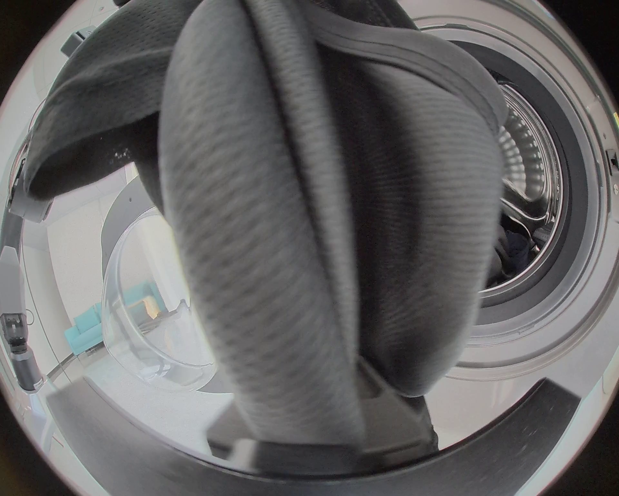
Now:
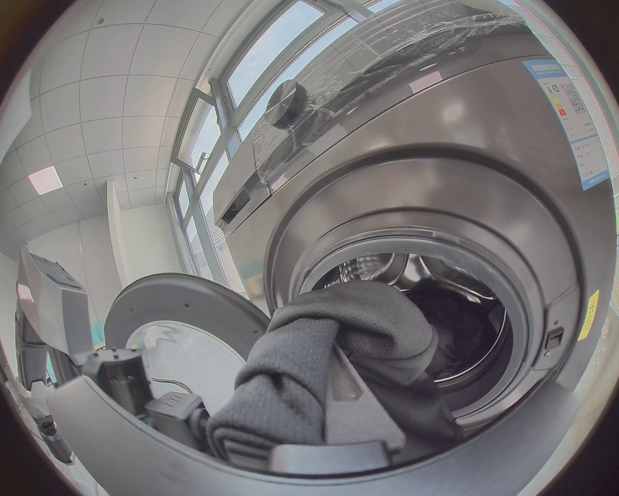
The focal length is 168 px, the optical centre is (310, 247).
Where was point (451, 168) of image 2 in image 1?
out of view
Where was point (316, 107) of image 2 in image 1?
out of view
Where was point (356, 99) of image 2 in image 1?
out of view
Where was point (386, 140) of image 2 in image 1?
out of view
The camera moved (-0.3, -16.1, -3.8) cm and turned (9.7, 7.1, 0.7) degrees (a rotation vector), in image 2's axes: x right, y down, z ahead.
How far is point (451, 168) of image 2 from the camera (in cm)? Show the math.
Match in image 1: out of view, so can't triangulate
Estimated depth ≈ 9.4 cm
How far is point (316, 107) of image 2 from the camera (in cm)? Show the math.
Match in image 1: out of view, so can't triangulate
Estimated depth ≈ 13.2 cm
